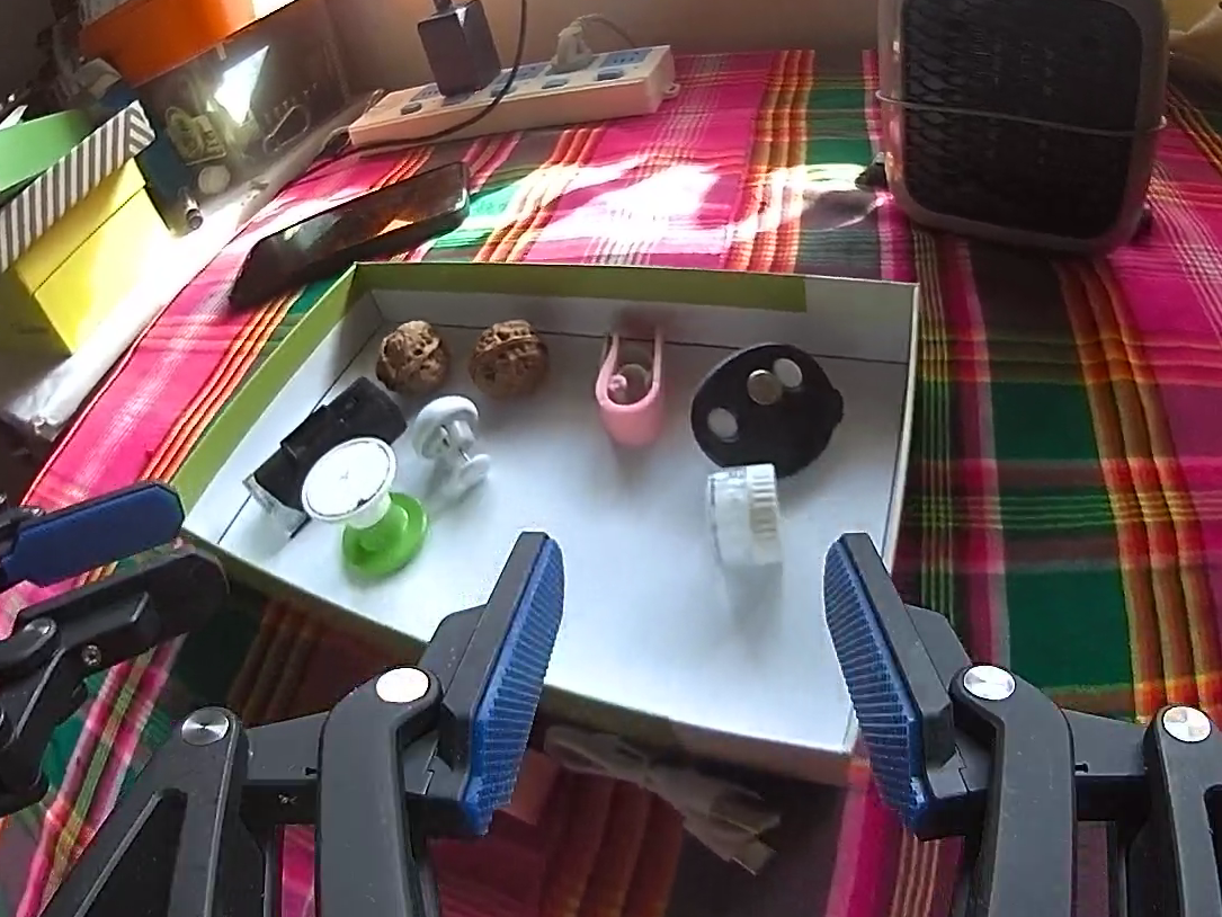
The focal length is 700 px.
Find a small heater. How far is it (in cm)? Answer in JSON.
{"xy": [1020, 44], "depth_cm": 21.1}
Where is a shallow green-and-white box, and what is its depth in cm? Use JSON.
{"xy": [665, 655], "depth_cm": 17.5}
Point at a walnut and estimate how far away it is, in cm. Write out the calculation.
Position in the image: (508, 365)
Endpoints: (471, 358), (547, 358)
Size in the image = 547 - 471 = 76 px
True size ≈ 2.8 cm
Depth = focal length * true size / size in the image = 700 * 2.8 / 76 = 25.8 cm
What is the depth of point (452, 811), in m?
0.064
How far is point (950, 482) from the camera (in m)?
0.200
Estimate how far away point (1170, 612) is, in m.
0.152
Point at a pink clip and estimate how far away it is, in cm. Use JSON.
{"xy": [626, 390], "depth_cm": 23.3}
